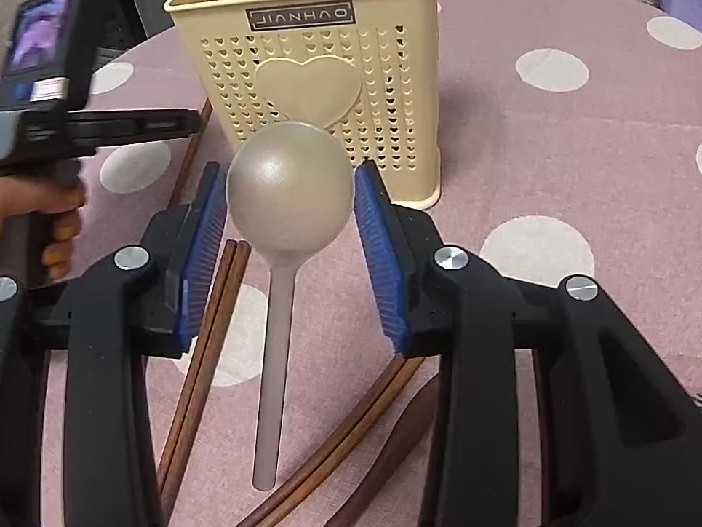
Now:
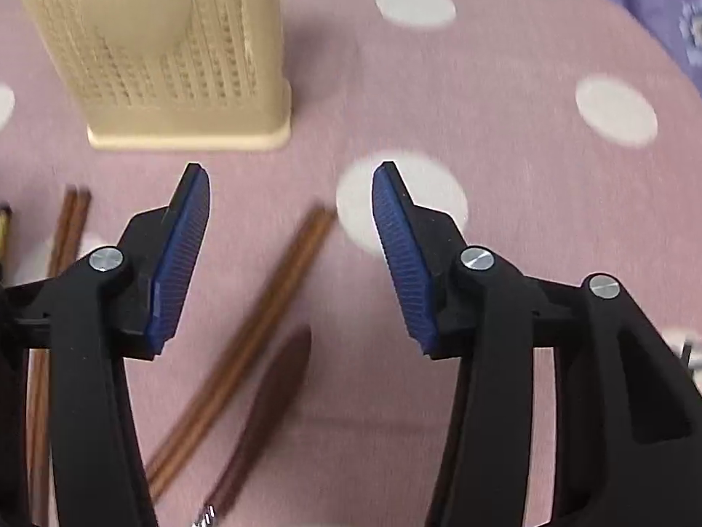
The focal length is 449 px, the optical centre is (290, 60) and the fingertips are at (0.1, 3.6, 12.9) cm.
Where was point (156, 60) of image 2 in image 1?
[324, 128]
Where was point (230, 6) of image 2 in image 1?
[396, 82]
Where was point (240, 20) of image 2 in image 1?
[404, 94]
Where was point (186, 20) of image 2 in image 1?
[353, 93]
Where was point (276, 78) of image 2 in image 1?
[432, 147]
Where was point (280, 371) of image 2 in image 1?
[416, 411]
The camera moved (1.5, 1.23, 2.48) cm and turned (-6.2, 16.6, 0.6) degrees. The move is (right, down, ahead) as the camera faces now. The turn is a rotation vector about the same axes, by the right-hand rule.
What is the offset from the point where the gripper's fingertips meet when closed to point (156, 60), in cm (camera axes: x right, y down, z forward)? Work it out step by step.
Same point in image 1: (324, 128)
Lens distortion: too large to triangulate
Estimated depth ≈ 22.2 cm
Right of the camera ≈ -6.8 cm
Down from the camera ≈ 0.0 cm
From the fingertips = (right, down, depth) − fingertips = (-6.8, 0.0, 22.2) − (0.1, 3.6, 12.9) = (-6.9, -3.6, 9.3) cm
Would the fingertips close on that exact spot? no
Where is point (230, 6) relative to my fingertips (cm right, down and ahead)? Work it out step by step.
Same point in image 1: (396, 82)
Lens distortion: too large to triangulate
Estimated depth ≈ 20.0 cm
Right of the camera = (x − centre x) × depth ÷ focal length = (230 − 290) × 20.0 ÷ 449 = -2.7 cm
Down from the camera = (y − centre y) × depth ÷ focal length = (6 − 60) × 20.0 ÷ 449 = -2.4 cm
From the fingertips = (right, down, depth) − fingertips = (-2.7, -2.4, 20.0) − (0.1, 3.6, 12.9) = (-2.8, -6.0, 7.1) cm
Would the fingertips close on that exact spot? no
